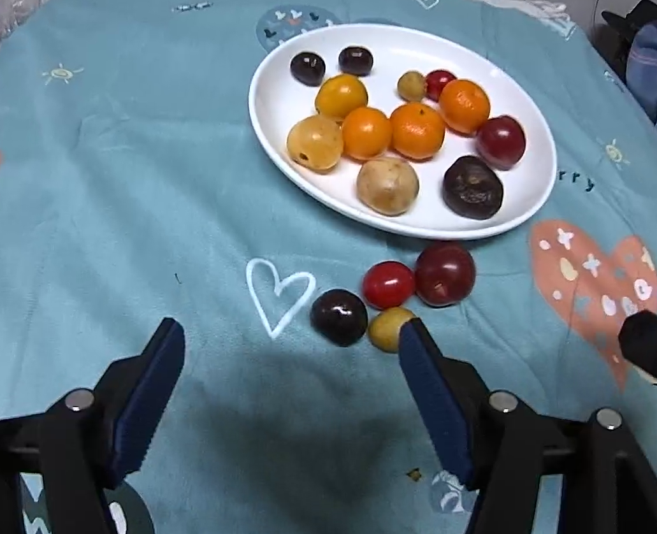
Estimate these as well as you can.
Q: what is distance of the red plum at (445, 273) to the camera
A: 21.8 centimeters
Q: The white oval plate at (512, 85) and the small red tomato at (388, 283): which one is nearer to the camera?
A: the small red tomato
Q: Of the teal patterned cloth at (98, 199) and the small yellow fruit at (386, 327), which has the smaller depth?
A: the small yellow fruit
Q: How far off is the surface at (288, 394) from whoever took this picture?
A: 20.5 centimeters
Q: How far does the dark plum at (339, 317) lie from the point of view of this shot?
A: 20.6 centimeters
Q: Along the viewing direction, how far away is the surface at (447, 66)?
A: 34.1 centimeters
